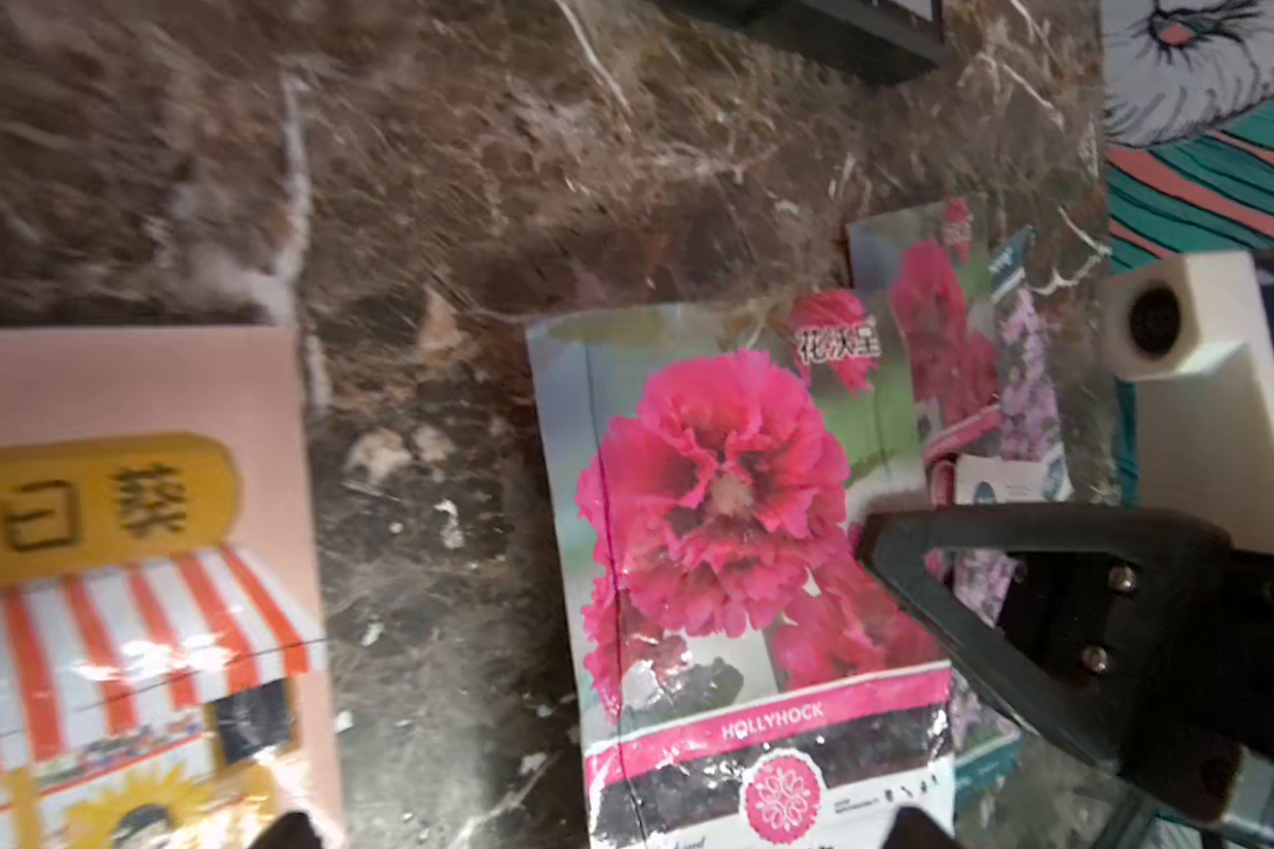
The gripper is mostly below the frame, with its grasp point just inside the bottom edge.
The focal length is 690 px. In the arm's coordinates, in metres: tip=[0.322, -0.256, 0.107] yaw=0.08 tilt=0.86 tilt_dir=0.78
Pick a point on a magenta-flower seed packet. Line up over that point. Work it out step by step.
Magenta-flower seed packet: pixel (739, 601)
Spot straight below the gripper: (344, 698)
Gap right in the picture ≈ 0.082 m
Gap up in the picture ≈ 0.018 m
Picture right, in the arm's axes = (cos(yaw), sin(yaw)) = (cos(0.08), sin(0.08)) = (0.997, 0.080)
Picture up, in the arm's axes = (-sin(yaw), cos(yaw)) = (-0.080, 0.997)
Move = gap right × picture right + gap up × picture up = 0.082 × (0.997, 0.080) + 0.018 × (-0.080, 0.997) = (0.080, 0.025) m
Target = tip + move = (0.322, -0.256) + (0.080, 0.025) = (0.402, -0.231) m
Length of the move = √(0.080² + 0.025²) = 0.084 m
Lined up to begin with (within 0.02 m)? 0.084 ≥ 0.02, so no
